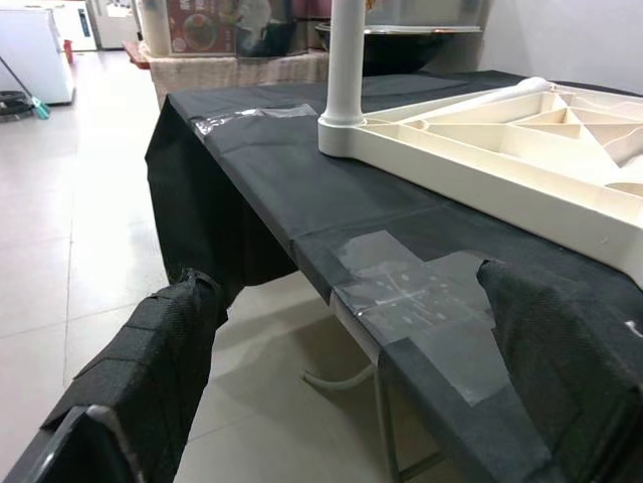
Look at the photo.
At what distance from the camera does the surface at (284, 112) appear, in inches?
Approximately 23.9 inches.
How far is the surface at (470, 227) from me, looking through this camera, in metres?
It's roughly 0.338 metres from the lens.
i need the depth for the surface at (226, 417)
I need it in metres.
Looks like 0.902 metres.
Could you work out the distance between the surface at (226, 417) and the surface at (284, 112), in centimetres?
It's about 67.0 centimetres.
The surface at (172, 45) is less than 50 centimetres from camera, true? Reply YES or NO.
NO.
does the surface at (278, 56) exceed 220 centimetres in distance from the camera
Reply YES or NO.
NO.
